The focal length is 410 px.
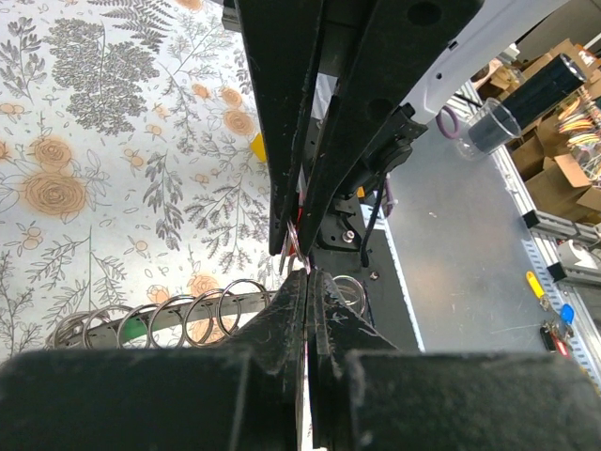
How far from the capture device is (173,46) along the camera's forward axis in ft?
1.617

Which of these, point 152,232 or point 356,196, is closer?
point 152,232

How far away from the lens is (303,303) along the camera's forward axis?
0.351ft

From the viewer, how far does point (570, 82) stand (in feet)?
2.183

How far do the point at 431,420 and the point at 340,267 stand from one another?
0.419m

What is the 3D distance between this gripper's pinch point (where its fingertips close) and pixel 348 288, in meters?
0.294

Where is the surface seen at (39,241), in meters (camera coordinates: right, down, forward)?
(-0.193, 0.012, 0.306)

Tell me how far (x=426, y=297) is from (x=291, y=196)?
1.298ft

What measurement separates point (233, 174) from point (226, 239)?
83mm

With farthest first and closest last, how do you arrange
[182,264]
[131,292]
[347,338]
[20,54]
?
[20,54], [182,264], [131,292], [347,338]

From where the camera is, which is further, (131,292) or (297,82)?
(131,292)

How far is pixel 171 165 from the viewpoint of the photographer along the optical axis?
40.2 centimetres

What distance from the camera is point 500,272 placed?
2.013ft

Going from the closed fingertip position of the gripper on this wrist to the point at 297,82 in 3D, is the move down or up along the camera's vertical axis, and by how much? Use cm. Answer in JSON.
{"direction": "up", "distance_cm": 6.0}

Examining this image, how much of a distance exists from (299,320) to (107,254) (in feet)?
0.910

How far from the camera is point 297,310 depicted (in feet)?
0.335

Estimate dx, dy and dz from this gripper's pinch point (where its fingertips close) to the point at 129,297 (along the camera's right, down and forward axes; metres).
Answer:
(-0.137, 0.036, 0.169)

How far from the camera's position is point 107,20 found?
1.508 ft

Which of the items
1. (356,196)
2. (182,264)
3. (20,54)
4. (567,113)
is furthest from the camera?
(567,113)

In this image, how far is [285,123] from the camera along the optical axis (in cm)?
12.5

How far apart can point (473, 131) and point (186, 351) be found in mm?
806

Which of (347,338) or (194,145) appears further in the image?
(194,145)

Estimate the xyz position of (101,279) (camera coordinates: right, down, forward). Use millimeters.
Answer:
(-152, 41, 314)

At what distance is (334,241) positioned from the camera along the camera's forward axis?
451 millimetres

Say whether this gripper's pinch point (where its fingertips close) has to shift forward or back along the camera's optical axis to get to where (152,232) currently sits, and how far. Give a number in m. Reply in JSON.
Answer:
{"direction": "forward", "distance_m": 0.207}

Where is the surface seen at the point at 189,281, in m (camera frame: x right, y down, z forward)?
(-0.095, 0.048, 0.350)

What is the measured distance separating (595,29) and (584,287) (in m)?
3.880
